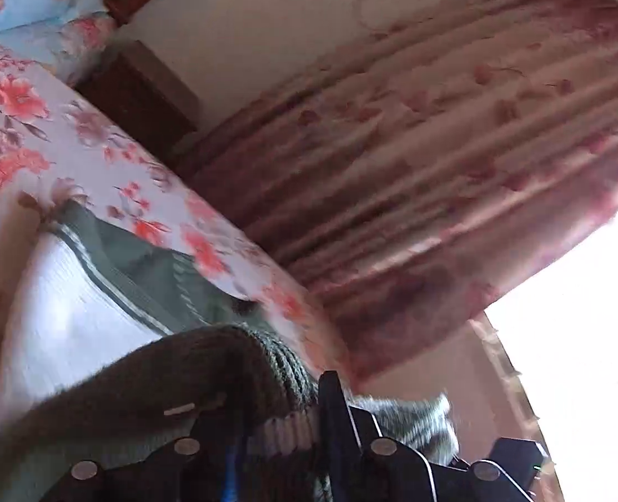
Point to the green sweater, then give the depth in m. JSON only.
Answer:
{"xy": [155, 381], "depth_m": 0.108}

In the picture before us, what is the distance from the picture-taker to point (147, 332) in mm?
231

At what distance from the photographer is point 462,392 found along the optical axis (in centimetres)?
60.5

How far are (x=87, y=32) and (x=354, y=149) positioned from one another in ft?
3.189

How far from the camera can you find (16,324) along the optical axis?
129 mm

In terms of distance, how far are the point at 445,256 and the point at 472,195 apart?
164 mm

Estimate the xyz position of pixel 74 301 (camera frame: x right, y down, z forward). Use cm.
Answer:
(-14.7, 2.8, 17.7)

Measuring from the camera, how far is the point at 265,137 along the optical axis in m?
1.290

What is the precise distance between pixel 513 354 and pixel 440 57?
103.2 centimetres

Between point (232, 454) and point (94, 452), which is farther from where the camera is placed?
point (94, 452)

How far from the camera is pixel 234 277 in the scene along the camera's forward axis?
1.483 feet

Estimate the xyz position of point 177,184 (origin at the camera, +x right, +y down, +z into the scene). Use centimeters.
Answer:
(-17.7, -9.4, 43.7)

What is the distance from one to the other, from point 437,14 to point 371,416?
1.748 metres

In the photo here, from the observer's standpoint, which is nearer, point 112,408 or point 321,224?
point 112,408

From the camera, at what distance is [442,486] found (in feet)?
0.207

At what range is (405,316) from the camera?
29.10 inches

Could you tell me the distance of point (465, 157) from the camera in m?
0.771

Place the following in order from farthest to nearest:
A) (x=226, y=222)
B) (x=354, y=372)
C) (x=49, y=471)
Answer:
1. (x=354, y=372)
2. (x=226, y=222)
3. (x=49, y=471)
